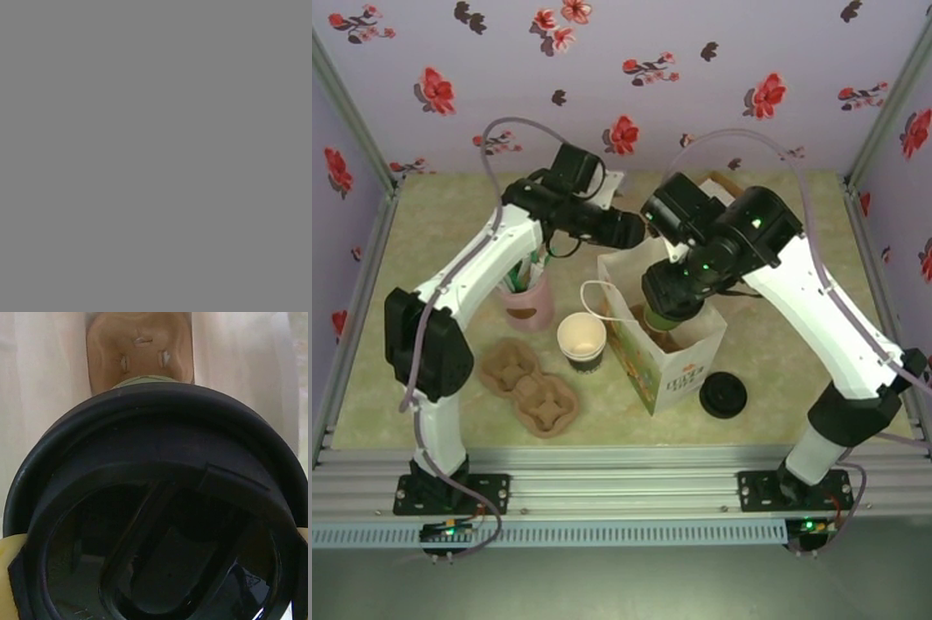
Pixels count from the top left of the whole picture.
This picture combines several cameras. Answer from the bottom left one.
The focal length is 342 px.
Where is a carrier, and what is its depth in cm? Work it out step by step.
Pixel: (141, 348)
Edges: (87, 352), (191, 338)
Size in pixels = √((191 - 87)² + (352 - 338)²) = 105 px
Actual size ≈ 10.2 cm
Depth = focal length × actual size / size in pixels = 342 × 10.2 / 105 = 33.2 cm
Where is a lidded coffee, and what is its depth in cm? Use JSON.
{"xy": [158, 505], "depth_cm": 7.9}
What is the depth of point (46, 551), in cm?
8.0
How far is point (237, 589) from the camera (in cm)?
8.7
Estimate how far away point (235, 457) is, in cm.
8.0
